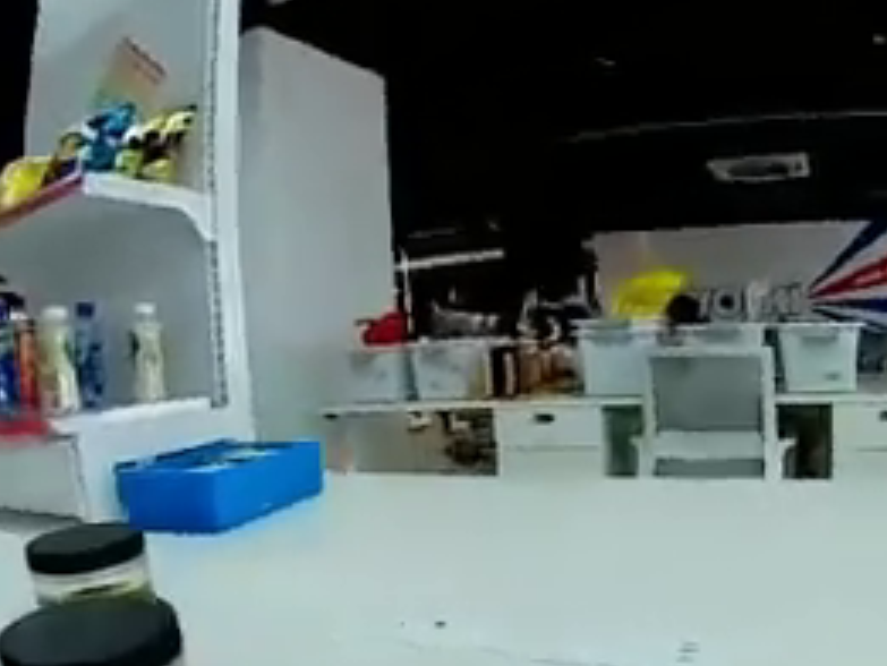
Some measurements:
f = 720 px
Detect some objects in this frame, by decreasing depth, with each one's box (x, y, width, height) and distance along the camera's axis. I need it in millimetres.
clear plastic storage bin: [343, 343, 68, 61]; 2891 mm
clear plastic storage bin: [408, 340, 85, 61]; 2767 mm
white drawer cabinet: [493, 401, 115, 75]; 2546 mm
clear plastic storage bin: [578, 319, 81, 79]; 2382 mm
white office chair: [639, 343, 153, 136]; 2293 mm
clear plastic storage bin: [778, 323, 82, 71]; 2128 mm
blue plastic tray: [116, 442, 207, 91]; 899 mm
spice jar with black lid: [24, 523, 129, 82]; 377 mm

